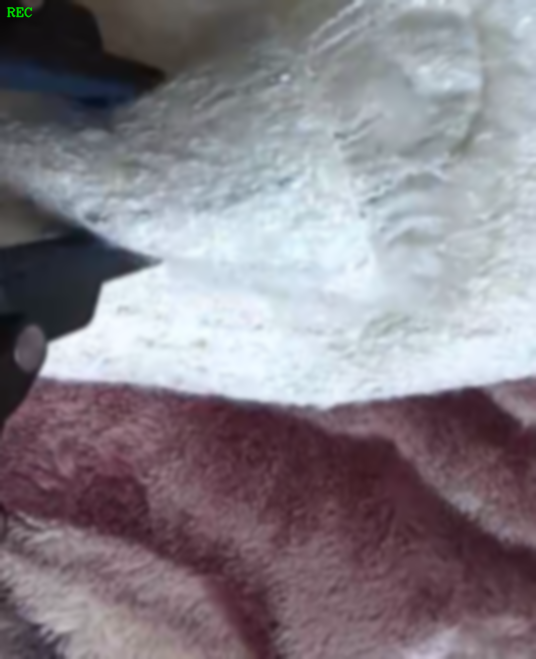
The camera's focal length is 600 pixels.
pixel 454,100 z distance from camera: 141 mm
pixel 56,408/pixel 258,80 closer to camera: Pixel 258,80
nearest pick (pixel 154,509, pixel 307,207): Pixel 307,207
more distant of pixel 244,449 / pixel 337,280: Pixel 244,449
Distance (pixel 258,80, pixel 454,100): 58 mm
